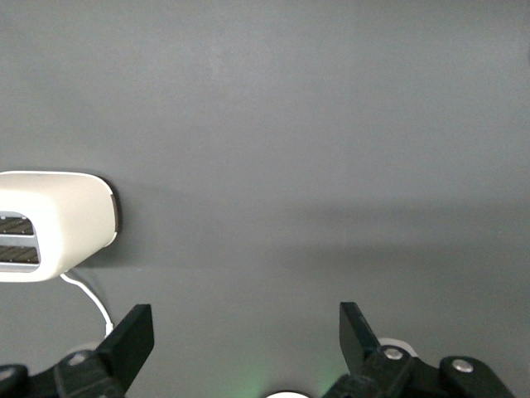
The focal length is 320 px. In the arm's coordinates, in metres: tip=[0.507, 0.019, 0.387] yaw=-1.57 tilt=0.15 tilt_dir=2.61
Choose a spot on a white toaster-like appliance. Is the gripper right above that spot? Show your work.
White toaster-like appliance: at (59, 224)
Going straight down, the gripper lands at: (279, 188)
Error right in the picture ≈ -0.280 m
Error up in the picture ≈ -0.018 m
Picture right, in the arm's axes = (cos(yaw), sin(yaw)) = (cos(-1.57), sin(-1.57)) = (0.001, -1.000)
Picture up, in the arm's axes = (-sin(yaw), cos(yaw)) = (1.000, 0.001)
Move = error right · picture right + error up · picture up = -0.280 · (0.001, -1.000) + (-0.018) · (1.000, 0.001) = (-0.018, 0.280) m
Goal = tip + move = (0.507, 0.019) + (-0.018, 0.280) = (0.489, 0.299) m
Distance to move = √((-0.018)² + 0.280²) = 0.281 m
Lined up (within 0.02 m)? 0.281 ≥ 0.02, so no
